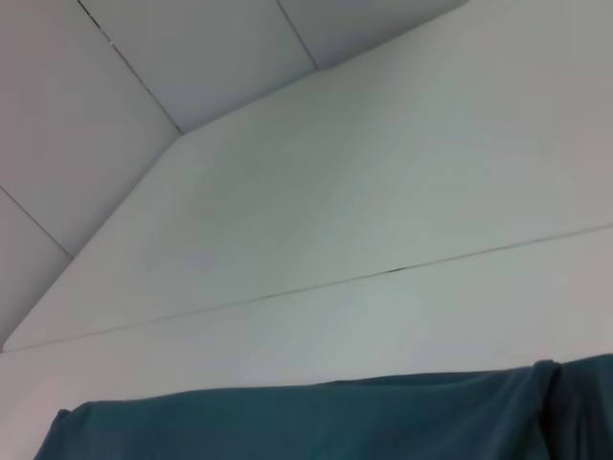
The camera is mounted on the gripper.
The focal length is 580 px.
depth to the spot at 89,277 = 908 mm.
the spot at 89,277 distance from the spot at 105,51 = 496 mm.
distance from camera to the spot at 393,408 = 365 mm.
depth at the spot at 105,51 = 1154 mm.
nearer of the spot at 561,217 and the spot at 209,87 = The spot at 561,217.
the spot at 59,352 or the spot at 280,144 nearer camera = The spot at 59,352.
range the spot at 209,87 to the spot at 561,217 = 885 mm.
